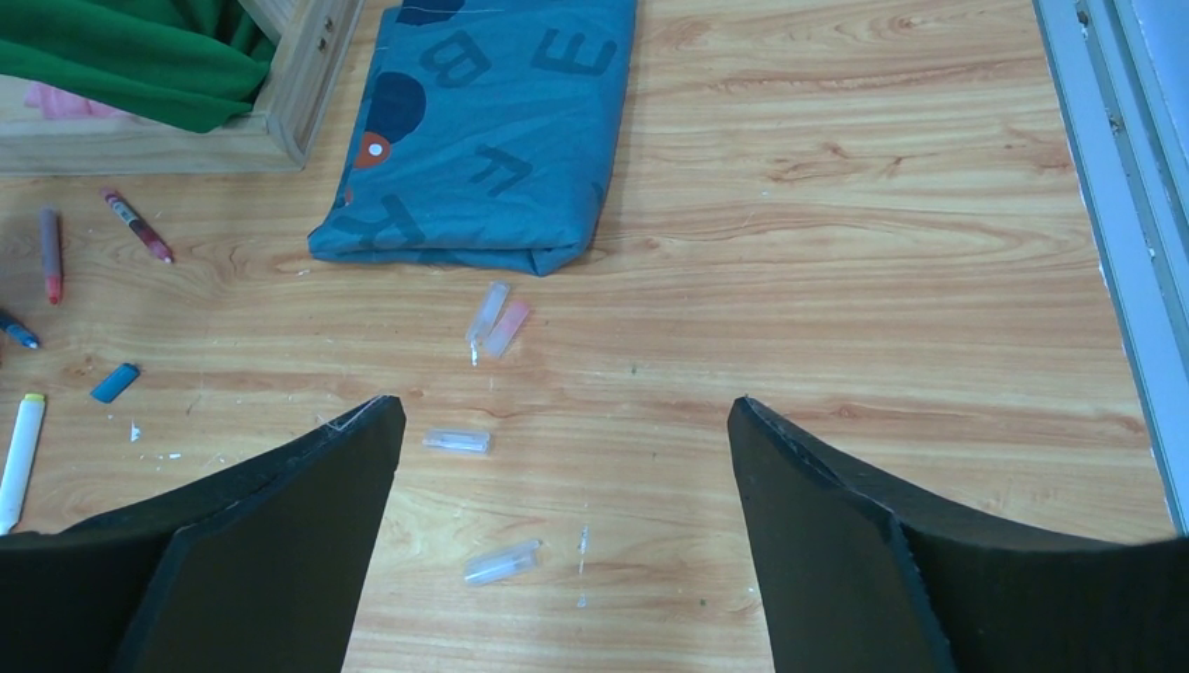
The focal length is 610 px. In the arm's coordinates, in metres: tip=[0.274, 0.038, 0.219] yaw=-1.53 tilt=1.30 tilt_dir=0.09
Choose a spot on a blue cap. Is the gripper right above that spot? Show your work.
Blue cap: at (114, 380)
Spot straight below the gripper: (647, 522)
Offset right in the picture ≈ -0.380 m
Offset up in the picture ≈ 0.103 m
Picture right, in the arm's axes = (cos(yaw), sin(yaw)) = (cos(-1.53), sin(-1.53)) = (0.041, -0.999)
Picture up, in the arm's axes = (-sin(yaw), cos(yaw)) = (0.999, 0.041)
Move = offset right * picture right + offset up * picture up = -0.380 * (0.041, -0.999) + 0.103 * (0.999, 0.041) = (0.087, 0.384) m
Target = tip + move = (0.274, 0.038) + (0.087, 0.384) = (0.361, 0.422) m
Distance to move = sqrt(0.087^2 + 0.384^2) = 0.394 m
Lined up (within 0.02 m)? 0.394 >= 0.02, so no
